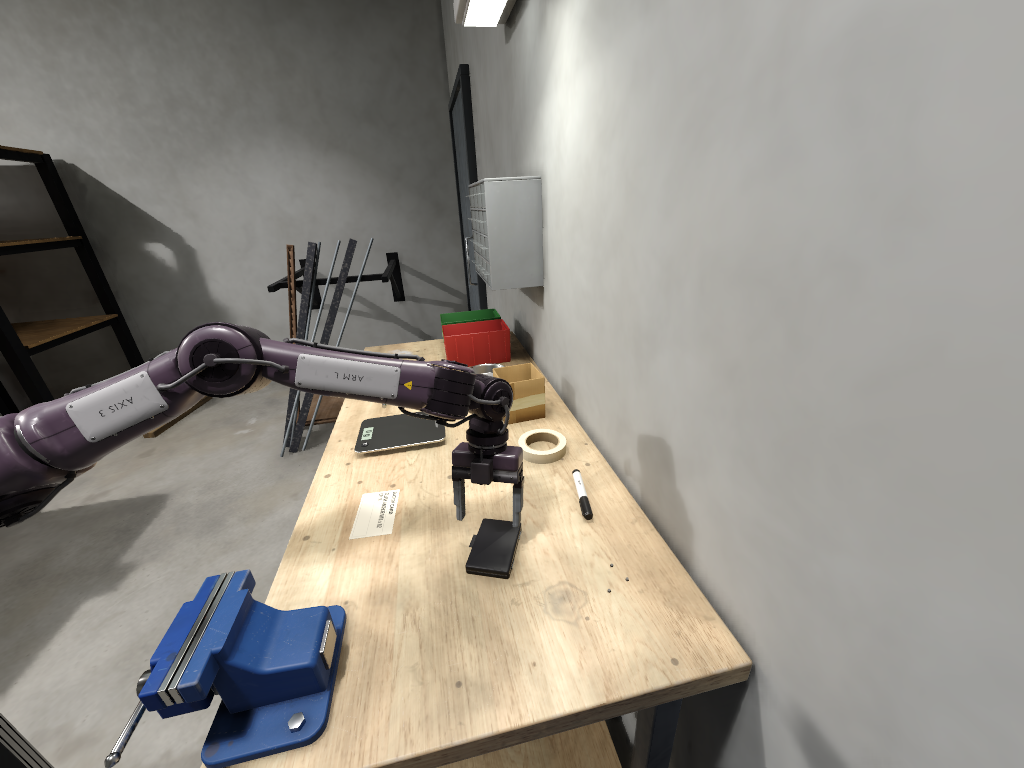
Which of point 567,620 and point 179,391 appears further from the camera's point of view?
point 567,620

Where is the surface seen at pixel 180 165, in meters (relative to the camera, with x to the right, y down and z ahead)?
(-2.473, -1.630, 3.029)

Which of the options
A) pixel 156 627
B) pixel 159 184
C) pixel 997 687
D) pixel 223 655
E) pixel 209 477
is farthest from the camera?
pixel 159 184

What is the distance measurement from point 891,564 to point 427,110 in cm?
381.0

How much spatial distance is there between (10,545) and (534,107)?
314.9cm

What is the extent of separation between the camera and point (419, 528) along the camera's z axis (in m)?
0.750

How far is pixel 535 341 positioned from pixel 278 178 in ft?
9.737

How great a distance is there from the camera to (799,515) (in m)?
0.414

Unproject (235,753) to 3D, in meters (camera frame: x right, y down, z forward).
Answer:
(-0.299, 0.400, 0.439)

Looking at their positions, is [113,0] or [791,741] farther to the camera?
[113,0]

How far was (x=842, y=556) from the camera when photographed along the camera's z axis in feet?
1.223

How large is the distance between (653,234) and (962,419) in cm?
43.0

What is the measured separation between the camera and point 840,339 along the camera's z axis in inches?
13.70

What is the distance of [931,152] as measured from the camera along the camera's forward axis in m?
0.270

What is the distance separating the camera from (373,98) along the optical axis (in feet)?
10.183

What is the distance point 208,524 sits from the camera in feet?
6.881

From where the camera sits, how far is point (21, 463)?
0.449 m

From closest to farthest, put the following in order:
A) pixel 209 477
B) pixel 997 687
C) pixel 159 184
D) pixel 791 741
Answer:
1. pixel 997 687
2. pixel 791 741
3. pixel 209 477
4. pixel 159 184

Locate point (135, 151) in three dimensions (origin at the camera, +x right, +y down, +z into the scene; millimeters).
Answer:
(-2732, -1687, 2945)

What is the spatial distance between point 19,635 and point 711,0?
2.794 meters

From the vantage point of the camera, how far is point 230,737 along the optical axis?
0.453 meters

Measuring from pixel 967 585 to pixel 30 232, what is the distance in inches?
193.21

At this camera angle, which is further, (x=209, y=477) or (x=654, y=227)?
(x=209, y=477)
